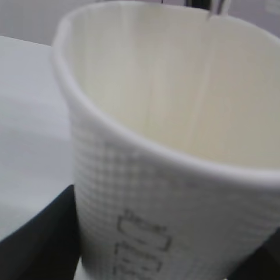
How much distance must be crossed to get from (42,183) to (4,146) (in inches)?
2.56

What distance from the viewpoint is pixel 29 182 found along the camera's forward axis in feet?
0.89

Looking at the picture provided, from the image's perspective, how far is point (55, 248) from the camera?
0.08 m

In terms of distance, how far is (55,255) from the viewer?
8.0 centimetres

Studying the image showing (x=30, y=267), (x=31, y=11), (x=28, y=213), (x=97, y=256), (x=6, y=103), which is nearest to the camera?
(x=30, y=267)

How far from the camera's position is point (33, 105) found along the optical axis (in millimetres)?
363

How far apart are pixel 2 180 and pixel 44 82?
0.612ft

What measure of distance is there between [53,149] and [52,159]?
0.02m

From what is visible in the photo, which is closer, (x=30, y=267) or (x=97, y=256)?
(x=30, y=267)

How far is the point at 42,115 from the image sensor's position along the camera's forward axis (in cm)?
35.1

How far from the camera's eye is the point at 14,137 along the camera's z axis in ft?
1.02

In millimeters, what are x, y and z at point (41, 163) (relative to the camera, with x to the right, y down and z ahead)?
(-99, 24, 292)

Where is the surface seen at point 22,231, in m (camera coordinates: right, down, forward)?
(-0.030, 0.023, 0.075)

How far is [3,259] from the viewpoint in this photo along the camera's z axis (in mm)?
66

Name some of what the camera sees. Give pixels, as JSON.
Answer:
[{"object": "cup", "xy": [190, 141]}]

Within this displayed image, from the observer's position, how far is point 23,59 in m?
0.45

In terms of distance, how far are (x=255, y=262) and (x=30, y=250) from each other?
55 millimetres
